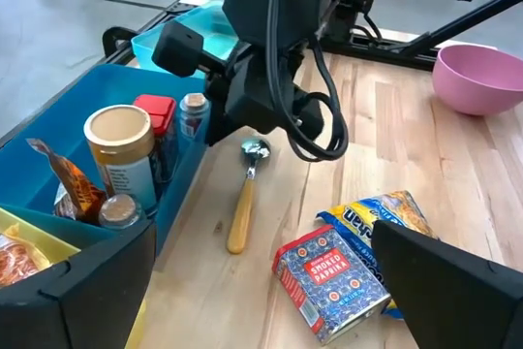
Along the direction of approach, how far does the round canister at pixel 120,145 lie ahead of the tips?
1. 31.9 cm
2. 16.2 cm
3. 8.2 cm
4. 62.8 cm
2
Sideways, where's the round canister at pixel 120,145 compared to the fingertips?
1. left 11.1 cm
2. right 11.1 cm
1
